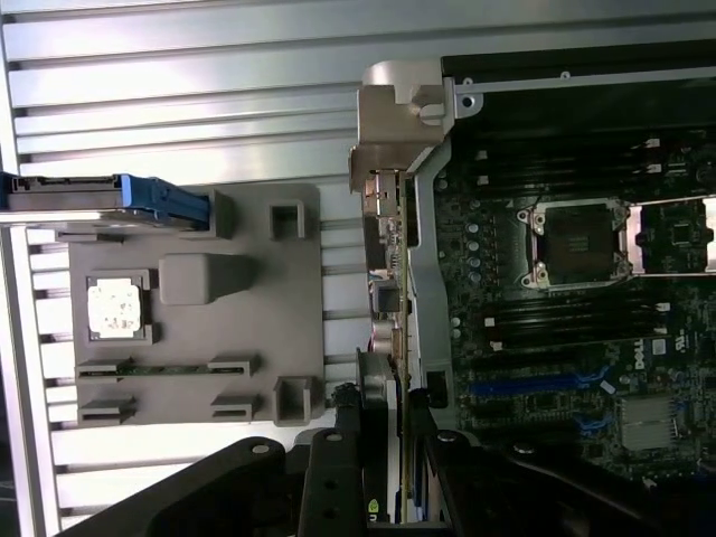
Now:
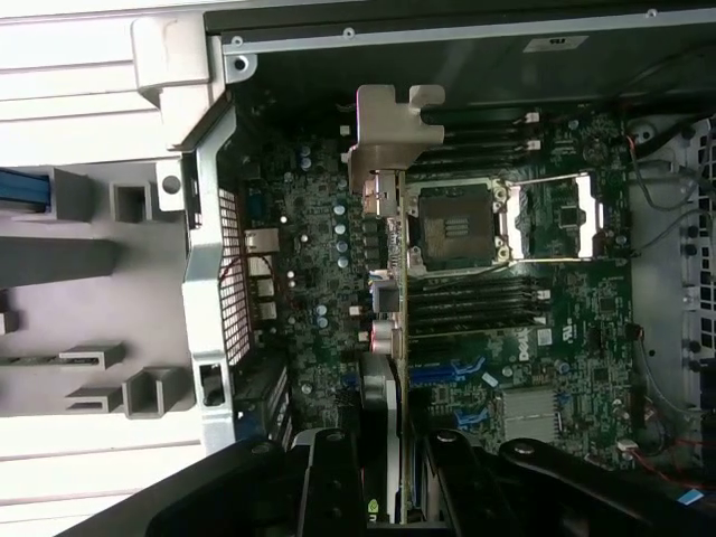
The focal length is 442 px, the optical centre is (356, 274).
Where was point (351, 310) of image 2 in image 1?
[487, 322]
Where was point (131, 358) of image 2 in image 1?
[264, 368]
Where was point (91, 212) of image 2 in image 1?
[232, 230]
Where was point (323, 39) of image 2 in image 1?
[541, 81]
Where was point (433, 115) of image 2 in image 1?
[557, 140]
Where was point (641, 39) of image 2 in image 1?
out of view
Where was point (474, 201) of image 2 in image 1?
[595, 220]
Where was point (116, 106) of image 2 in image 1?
[257, 131]
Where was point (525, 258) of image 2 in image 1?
[644, 273]
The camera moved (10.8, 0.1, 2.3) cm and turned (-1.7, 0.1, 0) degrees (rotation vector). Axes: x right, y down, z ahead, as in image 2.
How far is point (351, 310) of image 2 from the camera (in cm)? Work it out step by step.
Same point in image 1: (487, 322)
Lens distortion: small
With the camera's turn undone = (487, 322) rotated by (1.7, -0.1, 0) degrees = (486, 309)
Disparity in x = 486 − 351 = 135 px
Pixels from centre = 486 − 356 = 130 px
Depth = (focal length × move right − pixels from centre × move ahead) ÷ disparity = (442 × 10.8 − 130 × 2.3) ÷ 135 = (4773.6 − 299) ÷ 135 = 4474.6 ÷ 135 = 33.1 cm
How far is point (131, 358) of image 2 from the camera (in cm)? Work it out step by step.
Same point in image 1: (264, 368)
Lens distortion: small
With the camera's turn undone = (264, 368) rotated by (1.7, -0.1, 0) degrees = (264, 354)
Disparity in x = 264 − 131 = 133 px
Pixels from centre = 264 − 356 = -92 px
Depth = (focal length × move right − pixels from centre × move ahead) ÷ disparity = (442 × 10.8 − (-92) × 2.3) ÷ 133 = (4773.6 − (-211.6)) ÷ 133 = 4985.2 ÷ 133 = 37.5 cm
